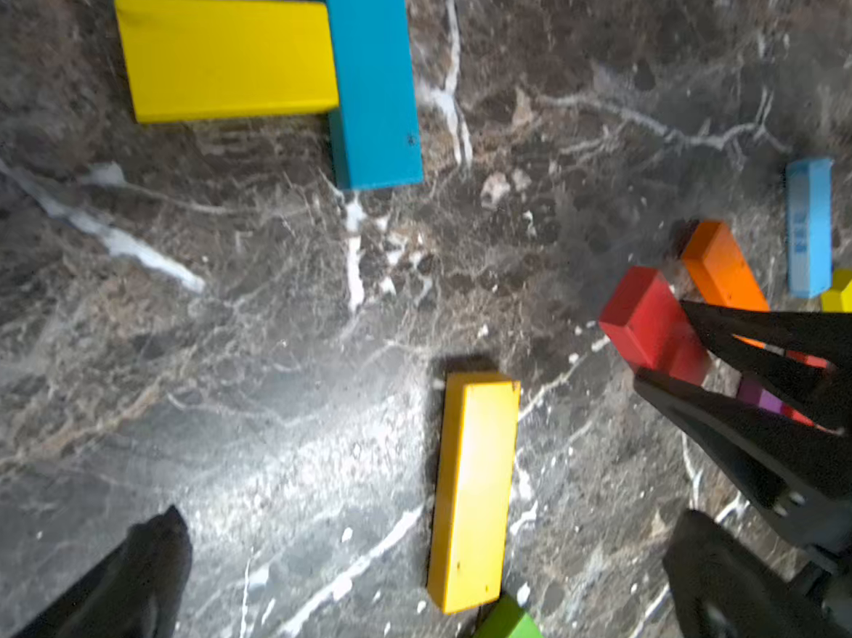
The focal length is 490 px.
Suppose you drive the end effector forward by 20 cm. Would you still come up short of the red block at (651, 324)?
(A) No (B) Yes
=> A
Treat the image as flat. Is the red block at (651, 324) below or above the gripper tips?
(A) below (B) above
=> B
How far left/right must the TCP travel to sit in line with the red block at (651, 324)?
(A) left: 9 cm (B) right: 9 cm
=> B
